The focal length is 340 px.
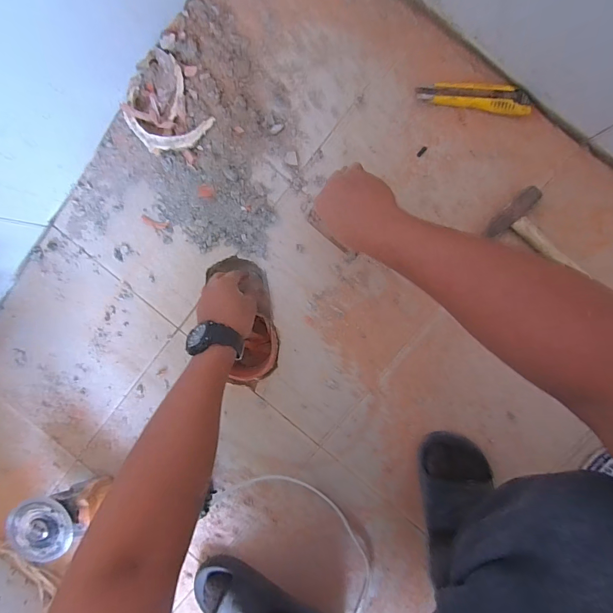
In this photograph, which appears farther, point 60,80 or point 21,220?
point 21,220

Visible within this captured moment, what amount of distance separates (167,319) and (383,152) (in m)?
0.44

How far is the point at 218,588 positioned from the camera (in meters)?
0.56

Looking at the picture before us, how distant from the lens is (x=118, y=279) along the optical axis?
22.26 inches

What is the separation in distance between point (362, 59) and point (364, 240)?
1.117ft

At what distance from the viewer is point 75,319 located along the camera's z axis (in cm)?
57.9

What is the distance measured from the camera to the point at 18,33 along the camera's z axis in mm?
366

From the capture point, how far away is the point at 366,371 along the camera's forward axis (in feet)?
1.77

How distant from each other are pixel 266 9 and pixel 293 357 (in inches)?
21.35

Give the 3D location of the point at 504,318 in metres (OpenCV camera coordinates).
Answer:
(0.146, 0.009, 0.248)

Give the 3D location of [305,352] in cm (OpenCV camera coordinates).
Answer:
(0.0, 7.6, 54.9)

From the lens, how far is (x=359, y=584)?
1.893 feet

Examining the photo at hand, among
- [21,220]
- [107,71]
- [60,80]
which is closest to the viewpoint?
[60,80]

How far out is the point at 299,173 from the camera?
0.53 m

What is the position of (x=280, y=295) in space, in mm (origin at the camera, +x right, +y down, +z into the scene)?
(-42, -17, 544)

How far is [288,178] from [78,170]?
338 mm

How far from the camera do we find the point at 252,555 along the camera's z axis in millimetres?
591

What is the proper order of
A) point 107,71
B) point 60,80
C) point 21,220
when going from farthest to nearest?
point 21,220
point 107,71
point 60,80

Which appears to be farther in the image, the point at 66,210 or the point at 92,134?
the point at 66,210

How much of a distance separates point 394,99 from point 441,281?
0.36m

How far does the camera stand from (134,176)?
0.55m

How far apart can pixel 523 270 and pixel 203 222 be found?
1.478ft
